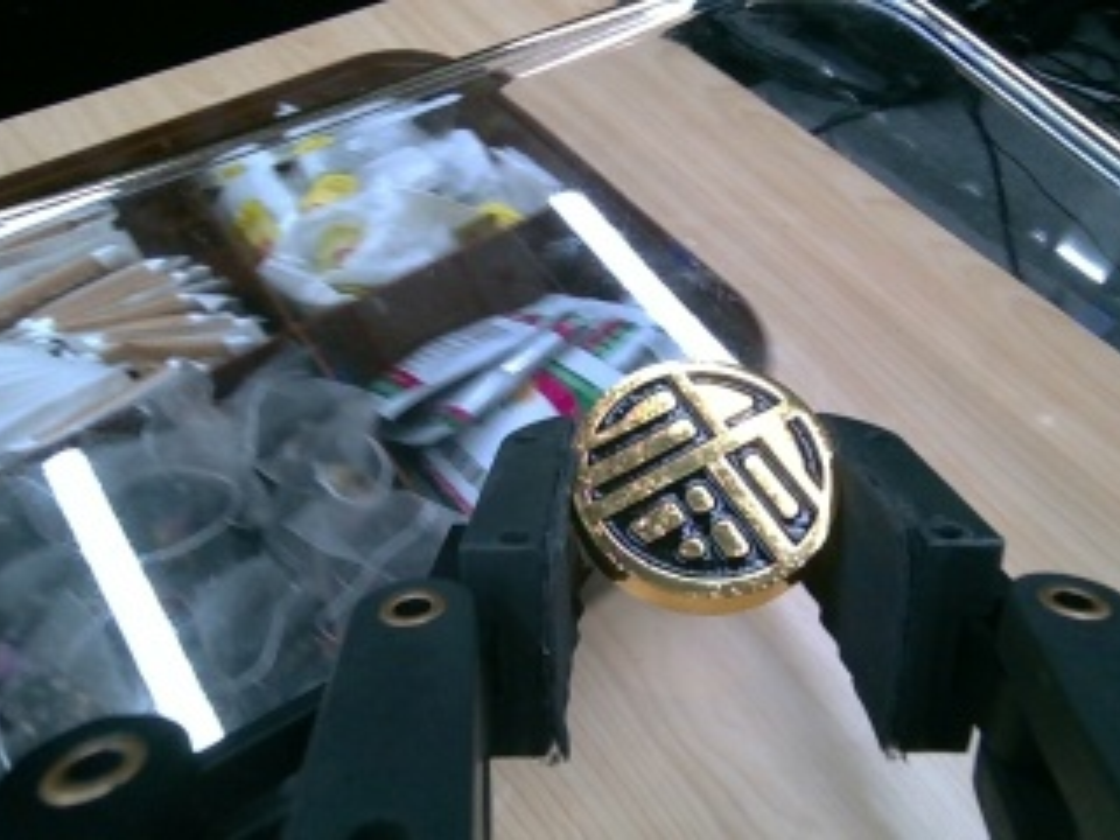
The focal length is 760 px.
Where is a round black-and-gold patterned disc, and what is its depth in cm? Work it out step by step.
Position in the image: (705, 481)
Opposite edges: (705, 365), (705, 610)
Apparent size = 610 − 365 = 245 px
Actual size ≈ 3.1 cm
Depth = focal length × actual size ÷ apparent size = 760 × 3.1 ÷ 245 = 9.6 cm
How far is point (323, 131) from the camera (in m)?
0.34
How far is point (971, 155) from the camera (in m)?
1.50
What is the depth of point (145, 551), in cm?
21.8
